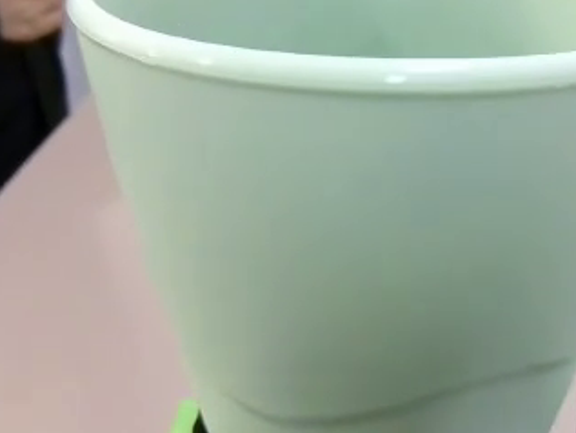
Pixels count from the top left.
Operator: Does the camera see point (338, 310) from a shorter distance than point (29, 257)?
A. Yes
B. No
Robot: A
Operator: Does the camera see point (53, 413) from a shorter distance than point (391, 2)?
A. No
B. Yes
Robot: A
Operator: Does the camera see point (335, 35) from a shorter distance than point (193, 15)?
A. Yes
B. No
Robot: B
Operator: How far away from the viewer does point (458, 422) sit?
A. 34.1 centimeters
B. 16.5 centimeters
C. 8.0 centimeters
Robot: C
